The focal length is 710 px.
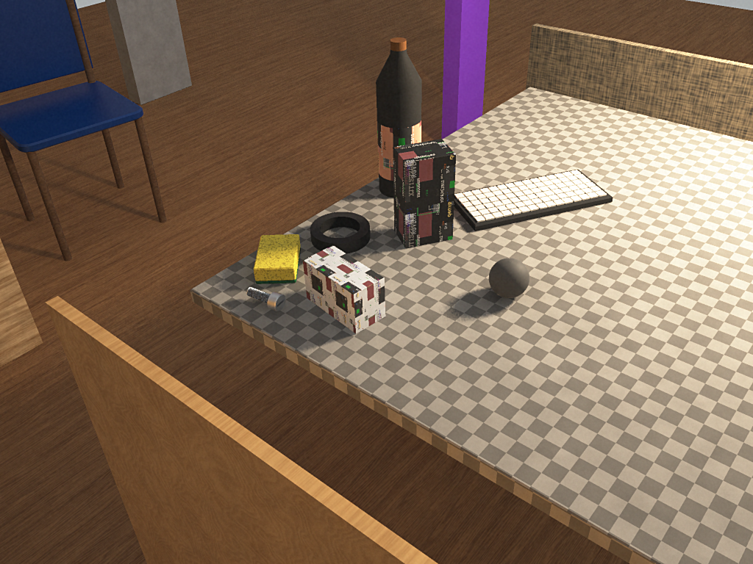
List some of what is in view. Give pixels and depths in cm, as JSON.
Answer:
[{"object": "bolt", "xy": [271, 299], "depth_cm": 116.2}, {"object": "keyboard", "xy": [529, 199], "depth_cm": 141.5}]

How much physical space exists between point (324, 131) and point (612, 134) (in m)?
1.936

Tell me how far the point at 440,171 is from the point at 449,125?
1.977 metres

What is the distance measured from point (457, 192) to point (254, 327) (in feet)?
1.836

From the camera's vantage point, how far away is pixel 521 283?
1150 millimetres

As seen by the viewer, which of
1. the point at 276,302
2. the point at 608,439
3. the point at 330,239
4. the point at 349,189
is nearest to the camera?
the point at 608,439

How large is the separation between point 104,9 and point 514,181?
4.755 meters

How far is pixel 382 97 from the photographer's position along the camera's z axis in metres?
1.353

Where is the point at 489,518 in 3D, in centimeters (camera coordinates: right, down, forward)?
(26.3, 55.1, 165.9)

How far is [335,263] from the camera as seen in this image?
3.760ft

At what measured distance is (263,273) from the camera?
1.227 metres

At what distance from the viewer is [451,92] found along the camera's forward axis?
120.22 inches

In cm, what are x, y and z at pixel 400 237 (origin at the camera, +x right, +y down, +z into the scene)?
(4.5, -8.3, 133.4)

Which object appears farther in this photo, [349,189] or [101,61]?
[101,61]

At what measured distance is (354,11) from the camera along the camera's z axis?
500.2cm

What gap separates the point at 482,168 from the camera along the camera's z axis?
1562mm

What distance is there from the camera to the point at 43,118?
8.104 ft

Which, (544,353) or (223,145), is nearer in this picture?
(544,353)
